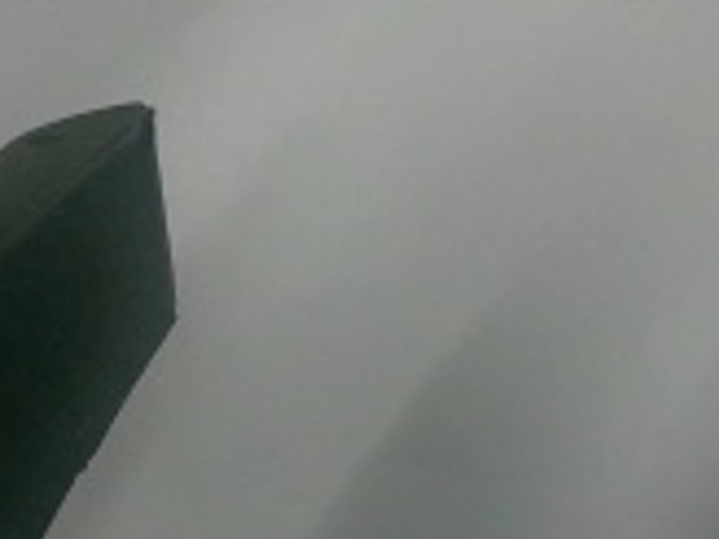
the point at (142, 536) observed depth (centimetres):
12.8
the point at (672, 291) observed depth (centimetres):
13.2
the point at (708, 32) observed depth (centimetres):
15.3
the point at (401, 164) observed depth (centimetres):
14.9
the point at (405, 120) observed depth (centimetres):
15.4
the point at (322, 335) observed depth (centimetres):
13.7
